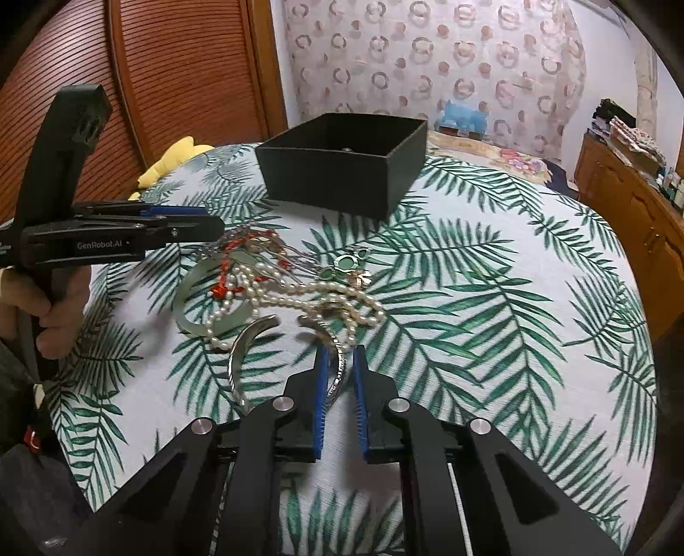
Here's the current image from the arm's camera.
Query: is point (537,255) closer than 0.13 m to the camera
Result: Nope
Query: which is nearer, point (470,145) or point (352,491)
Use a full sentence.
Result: Between point (352,491) and point (470,145), the nearer to the camera turns out to be point (352,491).
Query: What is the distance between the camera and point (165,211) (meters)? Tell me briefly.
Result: The photo places point (165,211) at a depth of 0.171 m.
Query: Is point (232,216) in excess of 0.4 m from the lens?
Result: Nope
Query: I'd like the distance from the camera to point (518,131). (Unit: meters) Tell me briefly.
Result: In camera coordinates, point (518,131) has a depth of 1.325 m.
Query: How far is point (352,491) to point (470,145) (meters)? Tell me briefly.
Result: The distance from point (352,491) to point (470,145) is 1.398 m.
